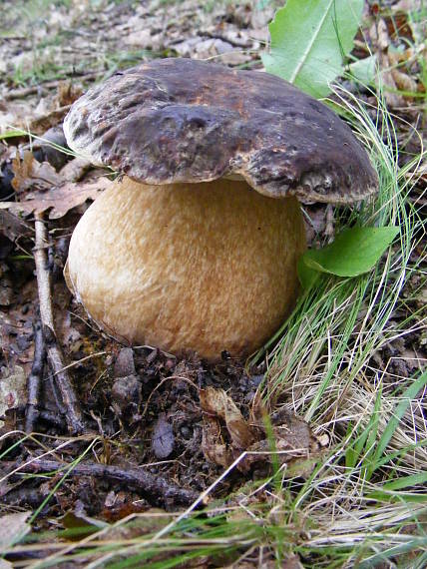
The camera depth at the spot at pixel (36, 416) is 29.8 cm.
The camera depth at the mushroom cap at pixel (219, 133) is 27.1 cm.
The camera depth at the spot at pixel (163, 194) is 30.9 cm.
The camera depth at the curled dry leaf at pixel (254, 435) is 27.3 cm.
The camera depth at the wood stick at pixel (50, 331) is 32.5 cm.
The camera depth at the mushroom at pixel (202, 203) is 30.5 cm.
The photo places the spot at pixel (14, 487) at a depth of 26.8 cm.
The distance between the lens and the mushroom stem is 30.8 cm.
